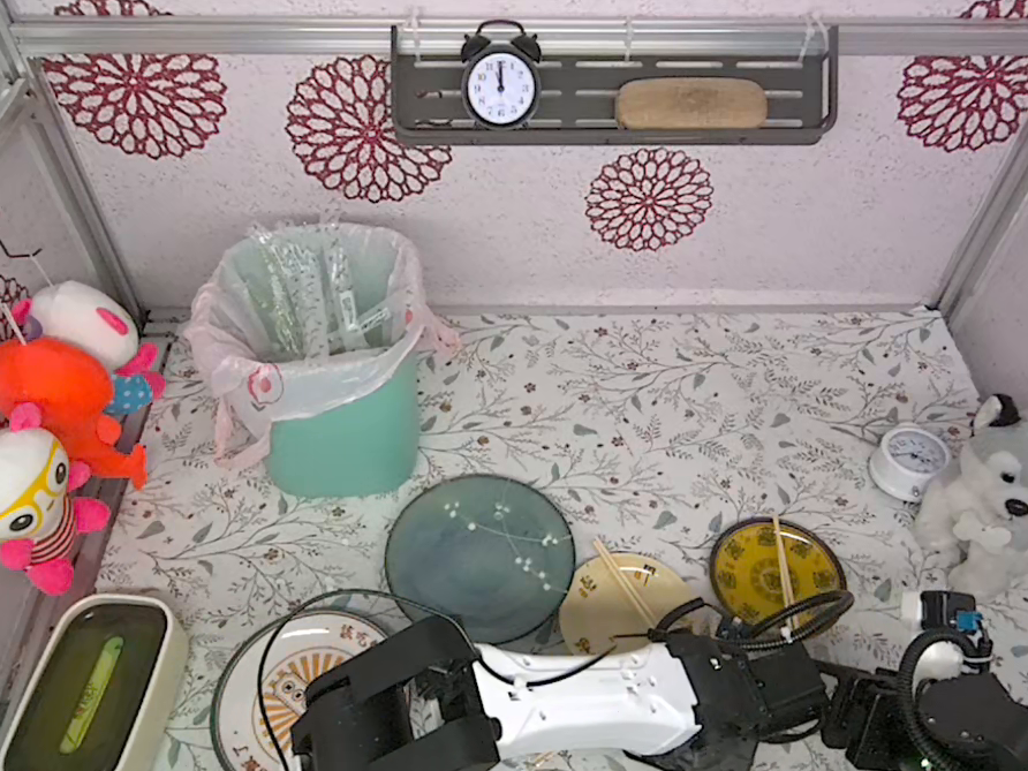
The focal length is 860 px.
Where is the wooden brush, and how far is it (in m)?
(640, 104), 0.926 m
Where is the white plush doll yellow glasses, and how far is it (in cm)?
(37, 516), 83.6 cm
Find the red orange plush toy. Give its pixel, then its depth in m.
(42, 377), 0.913 m
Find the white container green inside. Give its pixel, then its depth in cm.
(95, 652), 86.6 cm
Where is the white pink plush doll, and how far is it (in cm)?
(83, 312), 95.4 cm
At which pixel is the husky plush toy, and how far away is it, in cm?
(995, 515), 86.1 cm
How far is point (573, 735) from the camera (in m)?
0.540
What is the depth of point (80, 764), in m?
0.786
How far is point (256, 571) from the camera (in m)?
0.978
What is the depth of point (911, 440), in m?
1.050
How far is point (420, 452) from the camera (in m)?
1.083
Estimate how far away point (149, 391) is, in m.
1.078
